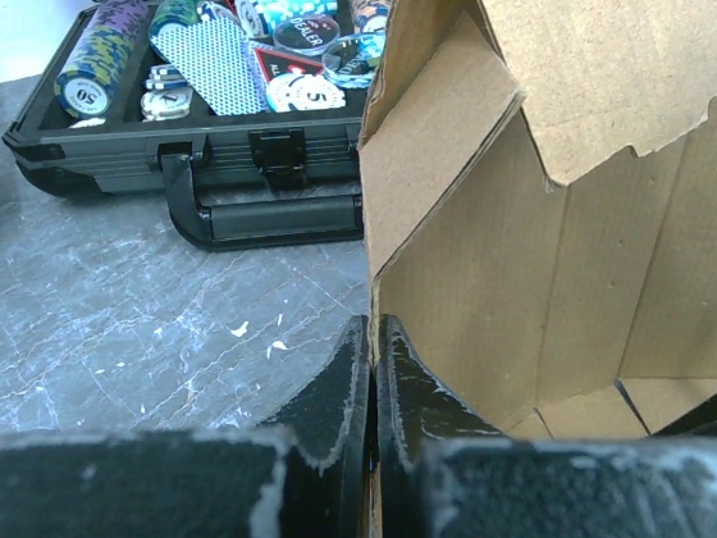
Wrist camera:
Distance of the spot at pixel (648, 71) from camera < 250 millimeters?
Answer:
yes
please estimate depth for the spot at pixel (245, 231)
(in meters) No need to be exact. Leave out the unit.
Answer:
0.34
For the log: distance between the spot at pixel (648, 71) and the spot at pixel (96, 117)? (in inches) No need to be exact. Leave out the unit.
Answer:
15
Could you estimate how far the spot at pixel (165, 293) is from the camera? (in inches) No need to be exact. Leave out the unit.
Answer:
13
